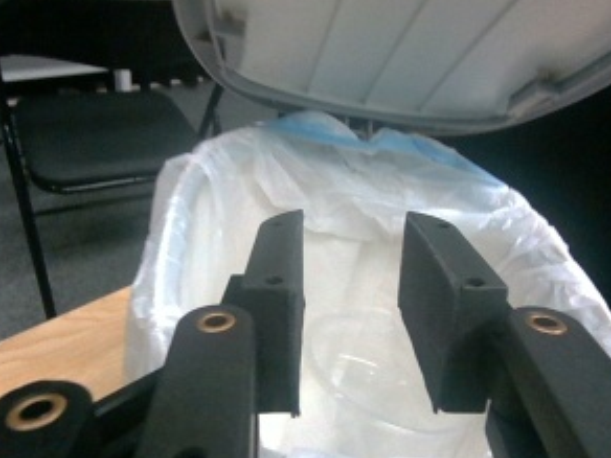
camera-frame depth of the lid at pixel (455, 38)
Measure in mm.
200 mm
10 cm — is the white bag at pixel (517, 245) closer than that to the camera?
No
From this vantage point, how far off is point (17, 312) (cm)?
112.9 cm
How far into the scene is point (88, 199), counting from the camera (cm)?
147.0 cm
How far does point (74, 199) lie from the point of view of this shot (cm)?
146.1 cm
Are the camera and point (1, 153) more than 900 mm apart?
Yes
